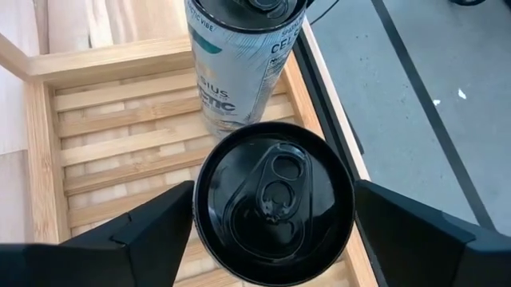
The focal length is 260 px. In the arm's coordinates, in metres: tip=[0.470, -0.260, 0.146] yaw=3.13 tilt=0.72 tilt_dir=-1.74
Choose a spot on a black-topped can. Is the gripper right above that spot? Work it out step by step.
Black-topped can: at (274, 209)
Where the gripper would land: (278, 189)
Error right in the picture ≈ -0.005 m
Error up in the picture ≈ -0.009 m
Picture right, in the arm's axes = (cos(yaw), sin(yaw)) = (cos(3.13), sin(3.13)) = (-1.000, 0.012)
Picture up, in the arm's axes = (-sin(yaw), cos(yaw)) = (-0.012, -1.000)
Move = error right × picture right + error up × picture up = -0.005 × (-1.000, 0.012) + (-0.009) × (-0.012, -1.000) = (0.005, 0.009) m
Target = tip + move = (0.470, -0.260) + (0.005, 0.009) = (0.475, -0.251) m
Length of the move = √(0.005² + 0.009²) = 0.010 m
Lined up (within 0.02 m)? 0.010 < 0.02, so yes
